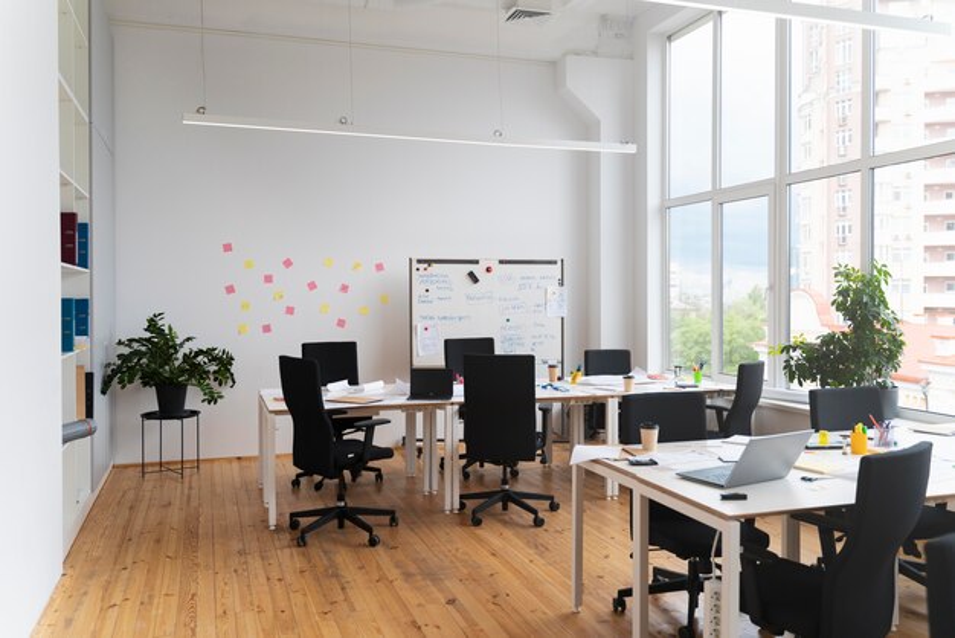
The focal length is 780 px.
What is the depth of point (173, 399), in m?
6.305
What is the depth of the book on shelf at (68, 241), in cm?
461.3
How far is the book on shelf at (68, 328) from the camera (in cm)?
454.3
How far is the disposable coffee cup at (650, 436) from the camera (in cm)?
337.2
